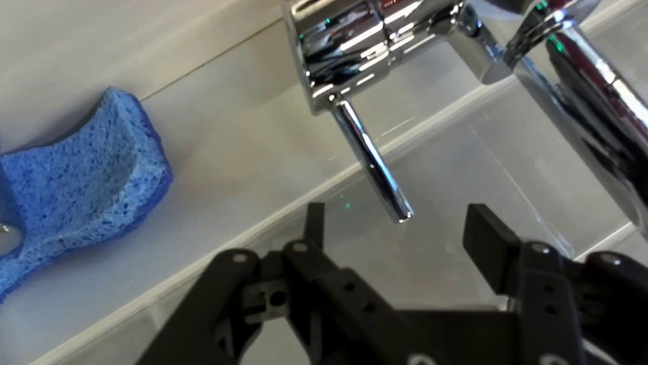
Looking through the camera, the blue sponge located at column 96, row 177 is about 7.1 inches away.
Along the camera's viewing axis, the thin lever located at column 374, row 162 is 6.4 inches out.
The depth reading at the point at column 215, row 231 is 7.9 inches.
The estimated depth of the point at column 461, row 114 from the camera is 8.3 inches.
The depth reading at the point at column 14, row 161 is 7.6 inches.
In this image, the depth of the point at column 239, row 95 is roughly 8.5 inches.
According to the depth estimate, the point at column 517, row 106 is 8.4 inches from the camera.
